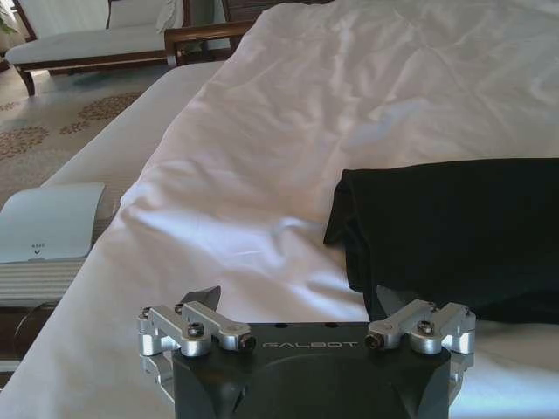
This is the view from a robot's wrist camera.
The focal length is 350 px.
<question>From the spot at (537,272), how far is the folded shirt at pixel (455,231)? No need to be exact.</question>
<answer>6 cm.</answer>
<question>Report the depth value at the folded shirt at pixel (455,231). No need to be exact.</question>
<answer>28 cm.</answer>
<question>From the camera's point of view, which is nearer: the spot at (499,349) or the spot at (225,257)?</question>
<answer>The spot at (499,349).</answer>
<question>Work out how far the spot at (69,32) is from the camera's viewpoint. No need to be exact.</question>
<answer>324 cm.</answer>
<question>Give me the range from the camera to the spot at (466,133). No need to be exact.</question>
<answer>43 cm.</answer>
<question>What's nearer the camera in this picture, the spot at (279,105) or the spot at (537,272)?</question>
<answer>The spot at (537,272).</answer>
<question>Please estimate how far the spot at (69,32) lies from the spot at (279,105). No need to be exact.</question>
<answer>368 cm.</answer>
<question>What's the camera's distance to the spot at (134,293)? No need to be exact.</question>
<answer>26 cm.</answer>
